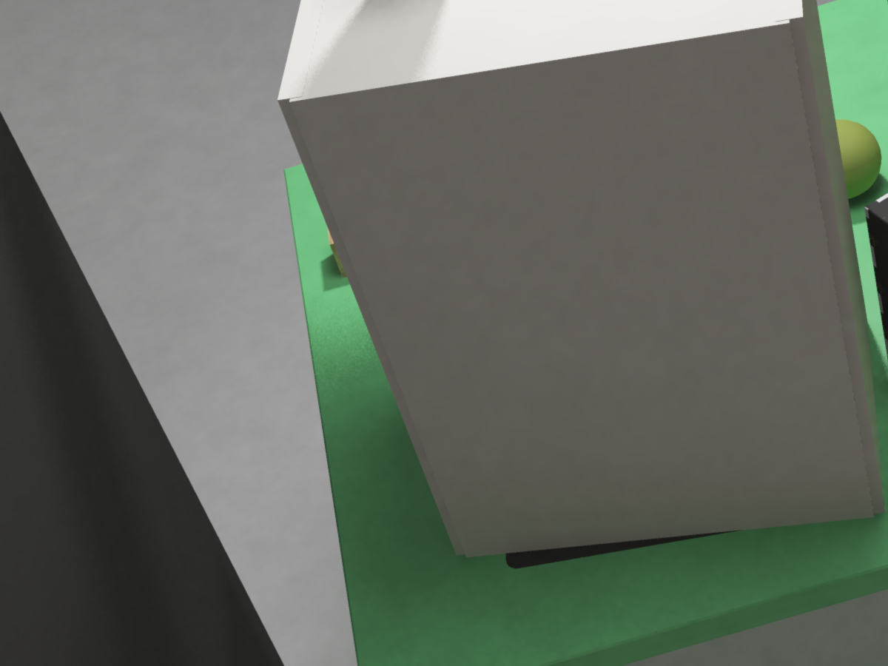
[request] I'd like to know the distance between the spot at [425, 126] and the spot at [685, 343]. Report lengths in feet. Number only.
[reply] 0.9
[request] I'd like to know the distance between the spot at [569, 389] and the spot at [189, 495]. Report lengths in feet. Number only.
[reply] 3.2
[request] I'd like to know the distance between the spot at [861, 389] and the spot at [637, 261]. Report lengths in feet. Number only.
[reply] 0.7
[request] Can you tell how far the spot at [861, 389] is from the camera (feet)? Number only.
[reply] 5.0
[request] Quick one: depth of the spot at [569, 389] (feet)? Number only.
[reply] 5.1
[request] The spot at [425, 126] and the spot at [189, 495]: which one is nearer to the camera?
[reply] spot at [425, 126]
